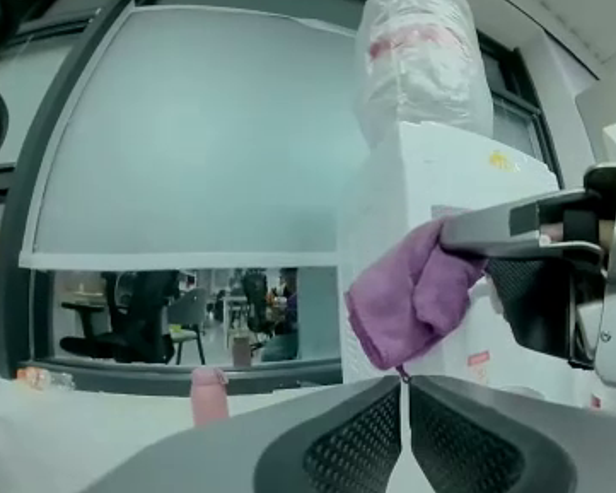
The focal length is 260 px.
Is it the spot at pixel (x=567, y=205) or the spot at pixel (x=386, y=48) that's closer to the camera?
The spot at pixel (x=567, y=205) sits closer.

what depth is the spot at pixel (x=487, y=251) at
Approximately 13.3 cm.

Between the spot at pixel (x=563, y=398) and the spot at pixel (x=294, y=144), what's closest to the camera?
Going with the spot at pixel (x=563, y=398).

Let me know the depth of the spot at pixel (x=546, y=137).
Estimated at 112.7 cm.

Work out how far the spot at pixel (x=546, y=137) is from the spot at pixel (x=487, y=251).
Roughly 187.1 cm in a straight line.

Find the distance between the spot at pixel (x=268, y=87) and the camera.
It's roughly 100.6 cm from the lens.

